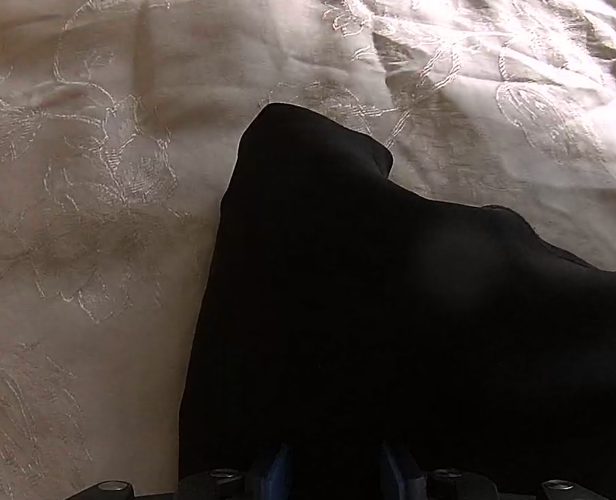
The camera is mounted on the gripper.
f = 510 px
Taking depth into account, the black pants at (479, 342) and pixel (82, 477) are 13 cm apart.
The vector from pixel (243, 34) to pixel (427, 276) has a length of 14 cm.
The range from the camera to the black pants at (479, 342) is 13 cm.
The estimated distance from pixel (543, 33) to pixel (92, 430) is 29 cm.
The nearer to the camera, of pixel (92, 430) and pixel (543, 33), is pixel (92, 430).
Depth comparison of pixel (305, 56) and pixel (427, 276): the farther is pixel (305, 56).
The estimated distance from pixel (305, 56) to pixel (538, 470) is 18 cm.
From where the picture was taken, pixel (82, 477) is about 14 cm away.
